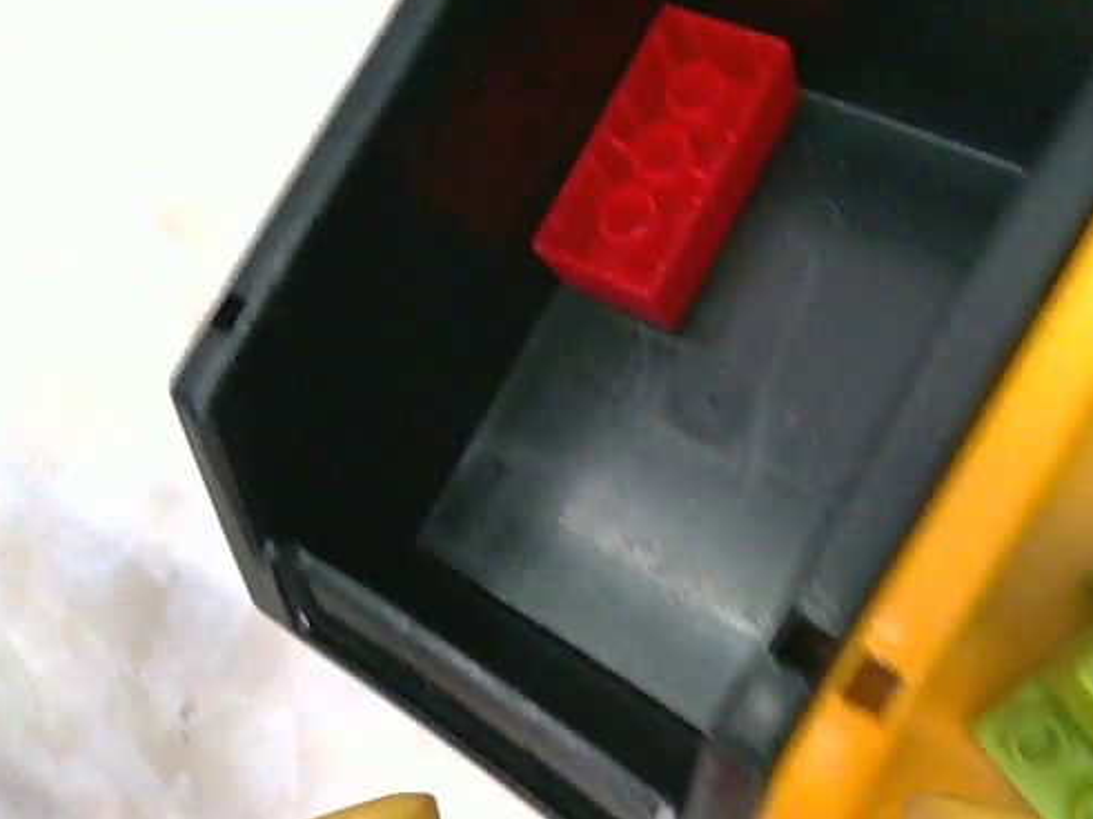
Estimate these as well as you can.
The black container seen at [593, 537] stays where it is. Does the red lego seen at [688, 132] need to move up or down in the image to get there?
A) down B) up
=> A
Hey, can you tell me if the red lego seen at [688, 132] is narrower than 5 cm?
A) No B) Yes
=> B
